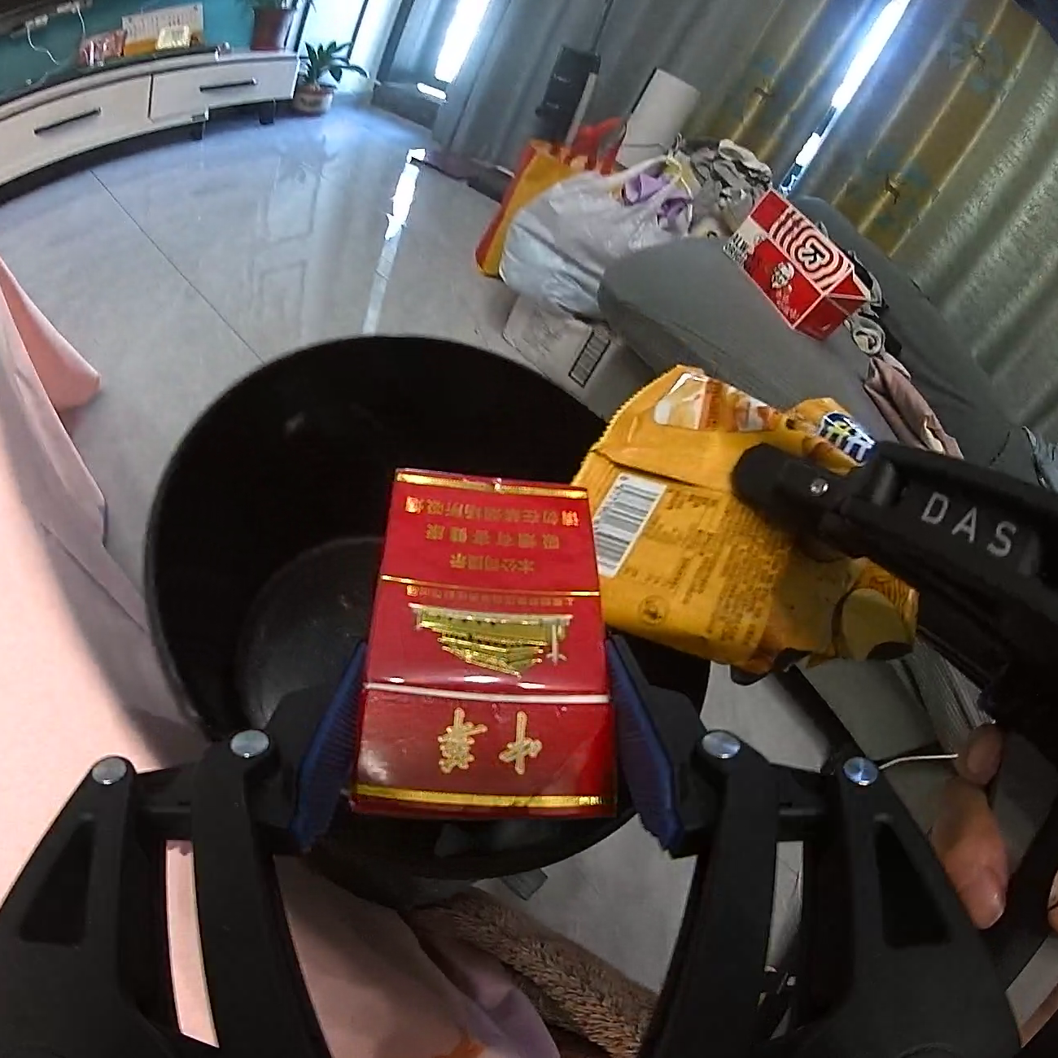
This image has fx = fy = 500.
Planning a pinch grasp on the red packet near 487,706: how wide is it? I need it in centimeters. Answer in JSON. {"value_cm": 5.4}
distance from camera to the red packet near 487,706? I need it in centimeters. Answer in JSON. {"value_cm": 10.3}
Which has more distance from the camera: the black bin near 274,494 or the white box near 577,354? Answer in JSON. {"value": "white box"}
